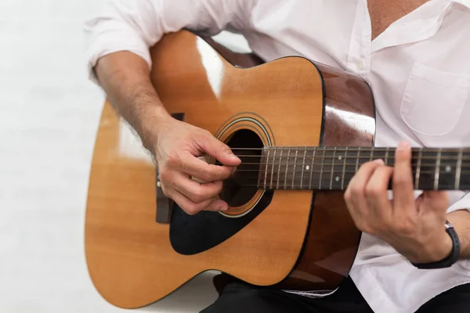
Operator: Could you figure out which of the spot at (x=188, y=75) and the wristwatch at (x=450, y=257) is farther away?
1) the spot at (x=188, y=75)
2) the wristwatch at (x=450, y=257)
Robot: 1
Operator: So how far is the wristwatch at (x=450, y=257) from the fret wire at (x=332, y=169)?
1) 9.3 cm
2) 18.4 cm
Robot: 2
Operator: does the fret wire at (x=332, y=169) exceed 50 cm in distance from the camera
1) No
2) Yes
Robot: 2
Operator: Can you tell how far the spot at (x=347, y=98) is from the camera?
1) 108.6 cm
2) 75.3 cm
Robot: 1
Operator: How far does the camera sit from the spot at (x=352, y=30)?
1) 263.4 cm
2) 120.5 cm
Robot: 2
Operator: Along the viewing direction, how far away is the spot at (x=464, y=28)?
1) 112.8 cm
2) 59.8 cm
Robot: 1
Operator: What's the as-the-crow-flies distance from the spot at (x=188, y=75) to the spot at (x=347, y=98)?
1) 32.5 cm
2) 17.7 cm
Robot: 1
